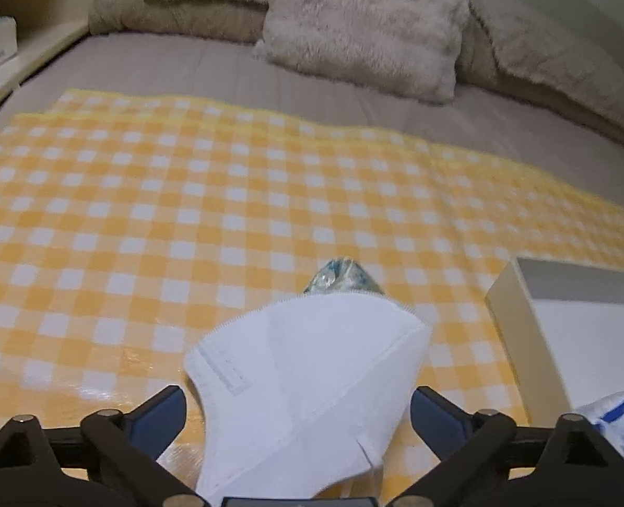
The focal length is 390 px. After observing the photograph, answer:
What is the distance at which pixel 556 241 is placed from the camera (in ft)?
1.377

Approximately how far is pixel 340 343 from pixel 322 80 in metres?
0.544

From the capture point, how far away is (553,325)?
314 millimetres

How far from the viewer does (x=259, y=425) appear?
148mm

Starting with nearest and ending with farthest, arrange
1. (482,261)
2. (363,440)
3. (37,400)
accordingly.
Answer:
(363,440), (37,400), (482,261)

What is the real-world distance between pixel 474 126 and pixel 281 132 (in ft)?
1.175

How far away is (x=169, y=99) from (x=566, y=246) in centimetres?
52.6

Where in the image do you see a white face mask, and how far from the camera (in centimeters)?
(305, 389), 15.9 centimeters

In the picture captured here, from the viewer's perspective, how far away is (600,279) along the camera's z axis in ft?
1.089

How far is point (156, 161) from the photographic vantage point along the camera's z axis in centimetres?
34.9

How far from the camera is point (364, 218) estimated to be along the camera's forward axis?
36.8 centimetres

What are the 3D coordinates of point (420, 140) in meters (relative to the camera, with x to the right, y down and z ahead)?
(0.148, -0.157, 0.505)

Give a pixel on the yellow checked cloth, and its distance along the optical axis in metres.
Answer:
(143, 212), 0.298 metres

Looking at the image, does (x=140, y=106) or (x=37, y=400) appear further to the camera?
(x=140, y=106)

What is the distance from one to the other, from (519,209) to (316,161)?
0.863 feet

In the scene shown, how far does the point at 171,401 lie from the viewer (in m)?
0.119

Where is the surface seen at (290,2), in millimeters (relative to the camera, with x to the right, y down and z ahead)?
(-33, -431, 563)

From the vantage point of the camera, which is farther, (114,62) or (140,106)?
(114,62)

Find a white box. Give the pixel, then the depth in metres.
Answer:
(597, 332), 0.321 metres

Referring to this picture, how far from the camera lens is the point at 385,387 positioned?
16.2 centimetres
